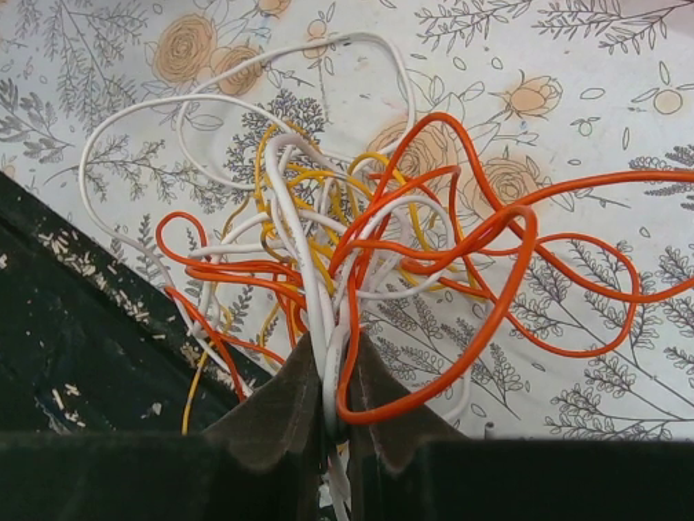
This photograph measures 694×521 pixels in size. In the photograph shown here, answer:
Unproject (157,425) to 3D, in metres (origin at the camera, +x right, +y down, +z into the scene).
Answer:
(-0.092, 0.080, 0.259)

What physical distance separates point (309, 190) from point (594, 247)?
119mm

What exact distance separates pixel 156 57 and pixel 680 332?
11.06 inches

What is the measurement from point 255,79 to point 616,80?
0.528 feet

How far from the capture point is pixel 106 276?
29.4 cm

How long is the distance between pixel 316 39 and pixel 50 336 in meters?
0.21

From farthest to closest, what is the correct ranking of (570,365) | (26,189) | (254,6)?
1. (26,189)
2. (254,6)
3. (570,365)

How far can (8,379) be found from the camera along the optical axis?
0.30 metres

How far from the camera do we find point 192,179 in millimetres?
272

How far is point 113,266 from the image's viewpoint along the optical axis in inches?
11.55

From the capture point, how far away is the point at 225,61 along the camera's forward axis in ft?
0.91

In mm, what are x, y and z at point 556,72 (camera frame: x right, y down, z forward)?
(82, -73, 213)

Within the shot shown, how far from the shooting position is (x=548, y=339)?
0.643 ft

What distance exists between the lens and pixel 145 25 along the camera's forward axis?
30.5cm

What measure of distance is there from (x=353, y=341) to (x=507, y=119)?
0.14 metres

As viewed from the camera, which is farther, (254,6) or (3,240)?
(3,240)

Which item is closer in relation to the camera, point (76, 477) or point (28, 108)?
point (76, 477)

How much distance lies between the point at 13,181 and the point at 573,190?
0.32m

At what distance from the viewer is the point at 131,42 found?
0.31 metres

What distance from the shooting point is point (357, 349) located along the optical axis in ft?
0.41

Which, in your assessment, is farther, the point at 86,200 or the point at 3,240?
the point at 3,240

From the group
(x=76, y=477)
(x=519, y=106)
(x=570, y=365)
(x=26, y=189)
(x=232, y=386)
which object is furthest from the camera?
(x=26, y=189)

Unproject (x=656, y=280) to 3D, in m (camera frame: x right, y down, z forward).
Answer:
(0.107, 0.007, 0.187)
